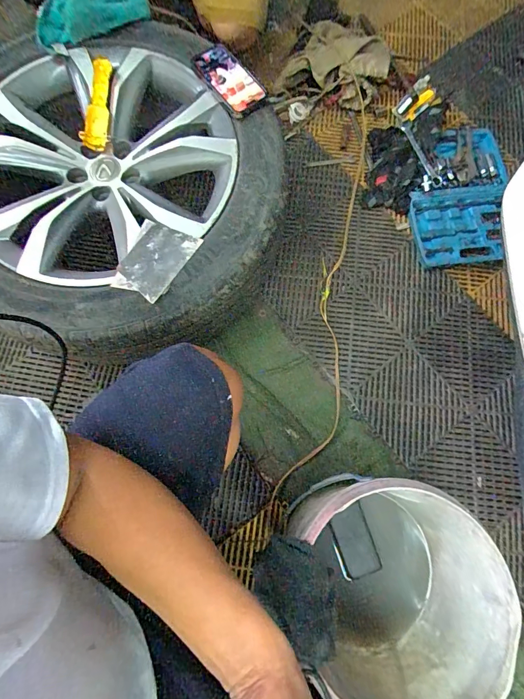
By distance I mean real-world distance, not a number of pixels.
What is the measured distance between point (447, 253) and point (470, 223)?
9.8 cm

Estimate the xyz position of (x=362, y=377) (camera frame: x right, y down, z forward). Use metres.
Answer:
(0.233, 0.066, 0.855)

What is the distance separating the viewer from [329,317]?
88.9 centimetres

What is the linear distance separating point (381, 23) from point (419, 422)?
114.2 cm

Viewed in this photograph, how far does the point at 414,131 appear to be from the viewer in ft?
3.198

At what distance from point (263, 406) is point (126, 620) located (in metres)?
0.507

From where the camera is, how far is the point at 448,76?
105.2 centimetres

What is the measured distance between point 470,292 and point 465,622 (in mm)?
683

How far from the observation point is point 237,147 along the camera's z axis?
2.312 feet

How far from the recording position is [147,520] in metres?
0.323

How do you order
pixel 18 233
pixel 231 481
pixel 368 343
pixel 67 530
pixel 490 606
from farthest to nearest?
pixel 368 343
pixel 231 481
pixel 18 233
pixel 490 606
pixel 67 530

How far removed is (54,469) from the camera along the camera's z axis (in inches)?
12.13

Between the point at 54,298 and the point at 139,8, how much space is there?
60.8 centimetres

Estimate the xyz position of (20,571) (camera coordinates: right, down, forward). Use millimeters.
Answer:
(-196, 179, 299)

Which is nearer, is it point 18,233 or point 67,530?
point 67,530

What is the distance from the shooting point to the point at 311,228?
94.3cm

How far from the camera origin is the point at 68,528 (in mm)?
333

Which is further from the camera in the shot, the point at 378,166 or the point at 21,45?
the point at 378,166

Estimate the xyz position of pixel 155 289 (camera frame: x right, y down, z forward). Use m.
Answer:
(-0.184, -0.105, 0.640)

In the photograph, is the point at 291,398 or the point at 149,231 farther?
the point at 291,398

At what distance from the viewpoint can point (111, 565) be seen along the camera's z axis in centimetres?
32.4

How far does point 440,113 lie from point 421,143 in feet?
0.470

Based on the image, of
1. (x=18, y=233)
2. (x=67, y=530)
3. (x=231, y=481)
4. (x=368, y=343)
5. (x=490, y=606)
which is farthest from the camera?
(x=368, y=343)
